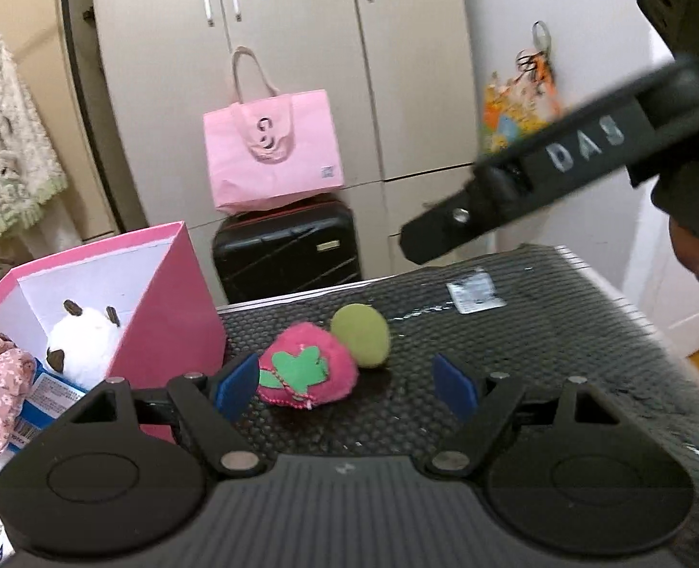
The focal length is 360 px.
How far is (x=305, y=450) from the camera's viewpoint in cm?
20.2

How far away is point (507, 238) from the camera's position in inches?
41.22

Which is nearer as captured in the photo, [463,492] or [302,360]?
[463,492]

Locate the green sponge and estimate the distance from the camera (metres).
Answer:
(361, 334), 0.240 metres

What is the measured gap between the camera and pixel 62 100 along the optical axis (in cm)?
71.6

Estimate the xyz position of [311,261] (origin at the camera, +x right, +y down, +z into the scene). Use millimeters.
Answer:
(-90, -52, 845)

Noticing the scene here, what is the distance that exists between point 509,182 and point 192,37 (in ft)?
3.122

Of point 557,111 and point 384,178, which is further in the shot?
point 384,178

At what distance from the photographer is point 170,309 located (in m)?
0.189

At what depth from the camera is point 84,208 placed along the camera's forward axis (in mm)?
917

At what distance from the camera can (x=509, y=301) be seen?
0.289 meters

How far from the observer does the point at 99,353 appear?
0.691 ft

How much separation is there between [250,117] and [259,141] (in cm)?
6.8

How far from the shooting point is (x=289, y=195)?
2.701 feet

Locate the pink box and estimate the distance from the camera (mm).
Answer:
[180, 308], 204 mm

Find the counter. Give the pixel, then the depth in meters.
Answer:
(555,332), 0.249 meters

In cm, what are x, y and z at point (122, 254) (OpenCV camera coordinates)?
(-17.6, -2.2, 23.8)

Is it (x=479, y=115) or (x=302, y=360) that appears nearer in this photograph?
(x=302, y=360)

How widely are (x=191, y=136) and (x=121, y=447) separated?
0.950 metres

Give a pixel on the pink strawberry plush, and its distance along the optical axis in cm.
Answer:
[308, 369], 21.3 cm

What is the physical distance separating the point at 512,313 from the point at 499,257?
0.279 feet
